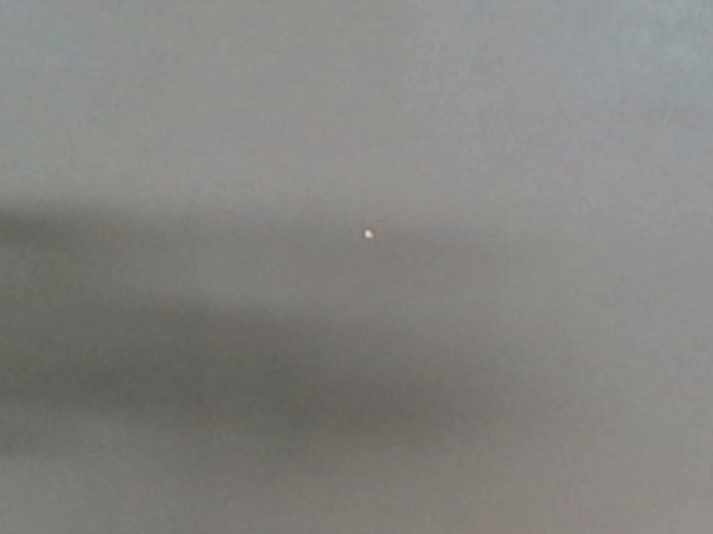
Question: Estimate the true distance between the spot at pixel [100, 65] and the spot at pixel [364, 118]. Measure in centimeters. Answer in a sentence.
Answer: The Euclidean distance from the spot at pixel [100, 65] to the spot at pixel [364, 118] measures 16.3 centimetres.

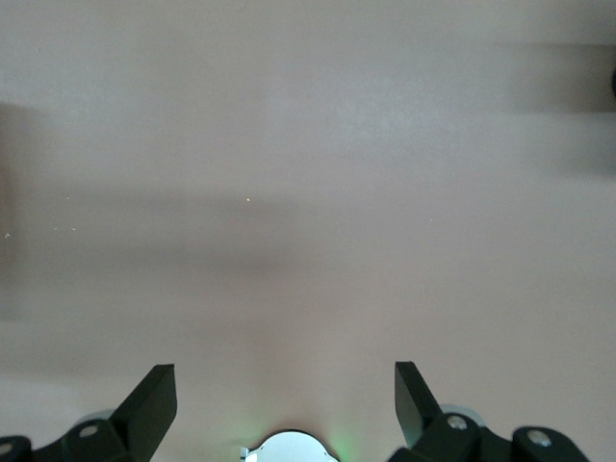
Question: Estimate the true distance between the spot at pixel [244, 349] and the spot at pixel [342, 94]. Measure in centimeters. Answer in a sentence.
Answer: The Euclidean distance from the spot at pixel [244, 349] to the spot at pixel [342, 94] measures 48.6 centimetres.

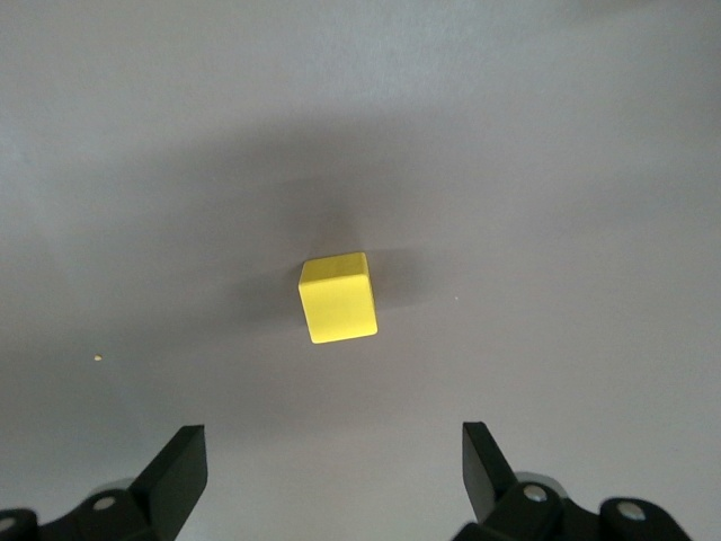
Question: Estimate the true distance between the spot at pixel [204, 87] and the spot at pixel [301, 313]. Measure in centimeters. Answer in a sentence.
Answer: The Euclidean distance from the spot at pixel [204, 87] to the spot at pixel [301, 313] measures 18.6 centimetres.

